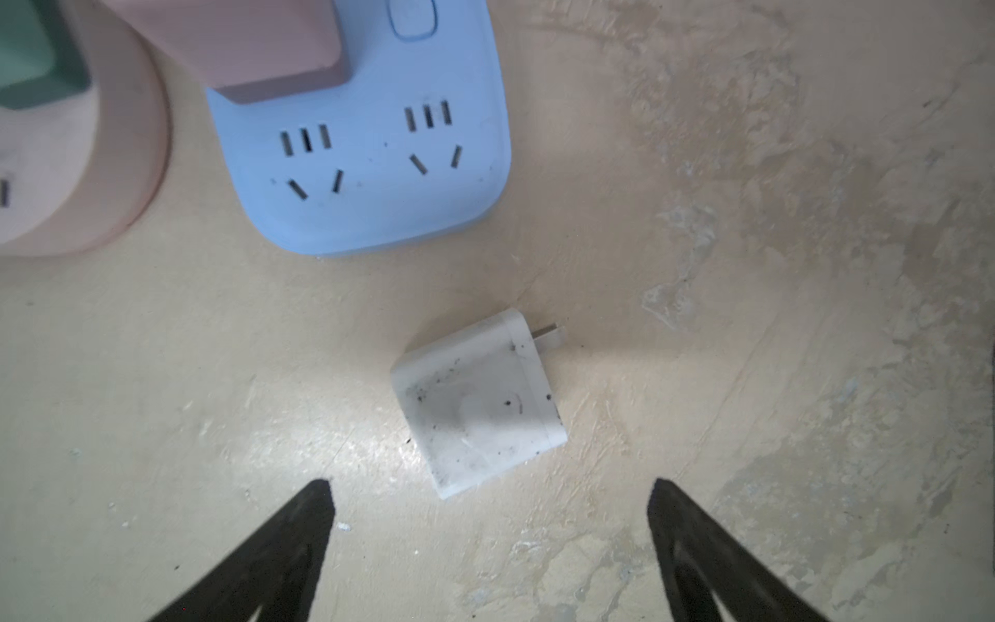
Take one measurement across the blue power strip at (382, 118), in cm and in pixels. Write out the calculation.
Physical size ≈ 9.7 cm
Endpoints: (223, 153), (504, 93)
Size in the image = sqrt((504 - 223)^2 + (153 - 93)^2) = 287 px
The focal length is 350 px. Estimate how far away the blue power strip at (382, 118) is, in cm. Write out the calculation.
Depth = focal length * physical size / size in the image = 350 * 9.7 / 287 = 11.8 cm
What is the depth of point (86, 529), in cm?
15.2
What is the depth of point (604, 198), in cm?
16.1
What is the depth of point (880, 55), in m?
0.172
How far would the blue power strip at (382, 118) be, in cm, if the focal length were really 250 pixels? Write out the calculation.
Depth = focal length * physical size / size in the image = 250 * 9.7 / 287 = 8.4 cm
